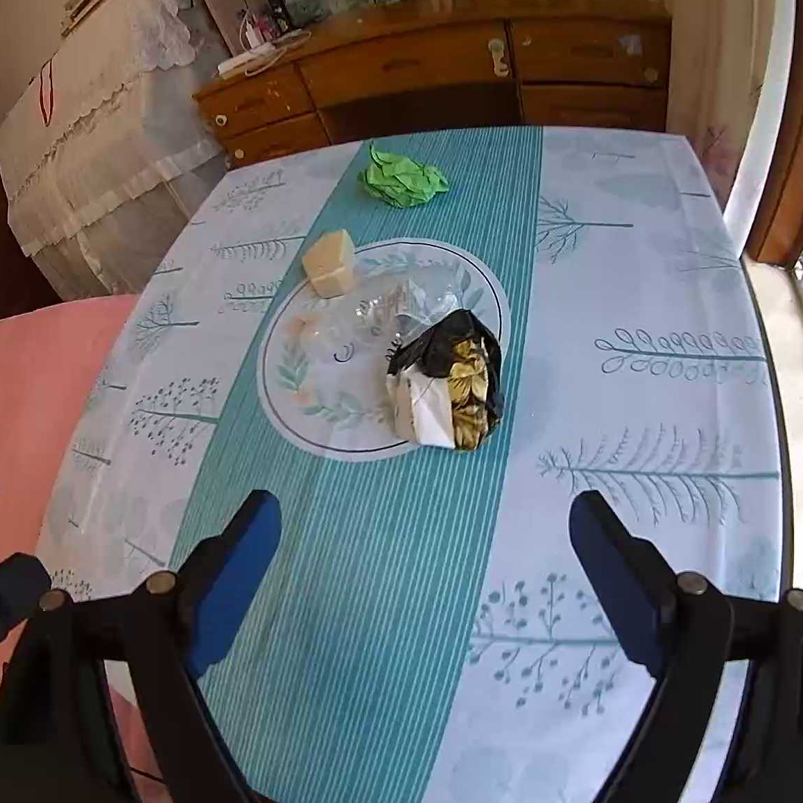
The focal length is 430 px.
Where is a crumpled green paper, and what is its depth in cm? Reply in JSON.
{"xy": [401, 177], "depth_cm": 35.8}
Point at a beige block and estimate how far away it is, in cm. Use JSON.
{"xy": [331, 262], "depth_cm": 33.8}
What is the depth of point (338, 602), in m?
0.228
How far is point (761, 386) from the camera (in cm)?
22.3
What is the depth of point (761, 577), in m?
0.169
